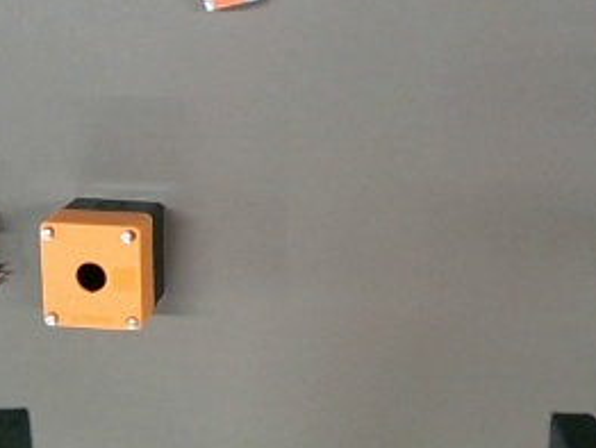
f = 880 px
Query: If I'm looking through this camera, how far away is the point at 271,89, in millimeters?
Result: Around 641mm.
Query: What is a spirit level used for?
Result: A spirit level is used to check whether a surface is perfectly horizontal or vertical.
Query: What's the length of the vector from the point at 7,148 to the point at 101,269, in millimeters?
Result: Around 127mm.
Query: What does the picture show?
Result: An orange and black box with a round hole in its front sits on a plain grey surface, with dark gripper tips at the bottom corners.
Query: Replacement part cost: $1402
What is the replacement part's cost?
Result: The replacement part costs $1402.
Query: What's the distance to the point at 101,269 from the camera position, in millimeters?
Result: Around 639mm.
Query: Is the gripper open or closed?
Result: It is open.
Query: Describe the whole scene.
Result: A plain grey surface fills most of the view, with a boxy orange and black object on the left. Small parts of other objects show at the top and left edges. Two dark gripper tips are visible in the bottom corners.
Query: For this image, determine the depth of the point at 53,360. Give it in millimeters.
Result: Around 730mm.
